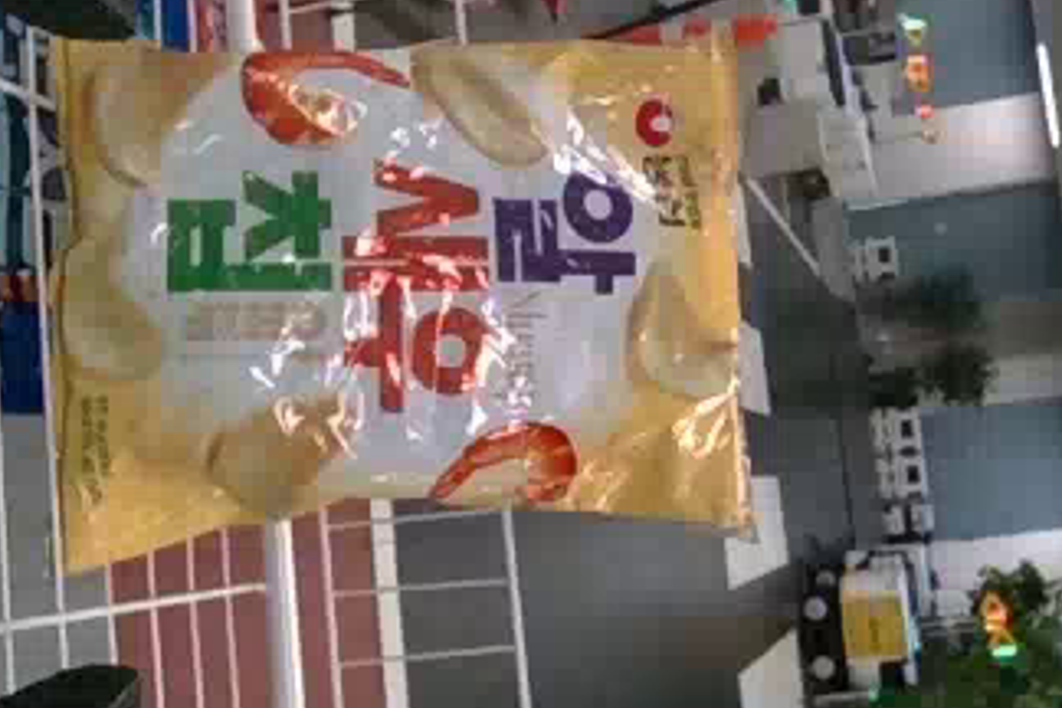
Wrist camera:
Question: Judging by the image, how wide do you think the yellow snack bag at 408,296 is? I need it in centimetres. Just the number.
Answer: 14.9

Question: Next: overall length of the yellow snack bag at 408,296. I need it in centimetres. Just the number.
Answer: 22.3

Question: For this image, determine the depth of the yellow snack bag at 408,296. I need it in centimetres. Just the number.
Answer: 41.6

